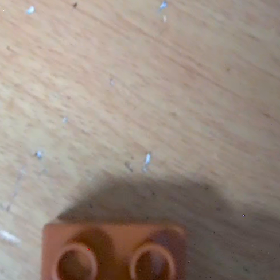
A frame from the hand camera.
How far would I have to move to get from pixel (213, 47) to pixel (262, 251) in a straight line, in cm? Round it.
5 centimeters
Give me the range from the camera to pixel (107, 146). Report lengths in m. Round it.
0.11 meters
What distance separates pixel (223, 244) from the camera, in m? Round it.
0.11 meters
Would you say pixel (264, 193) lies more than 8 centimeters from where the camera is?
yep
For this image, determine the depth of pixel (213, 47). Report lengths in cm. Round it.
11 centimeters
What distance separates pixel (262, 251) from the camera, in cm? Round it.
11 centimeters
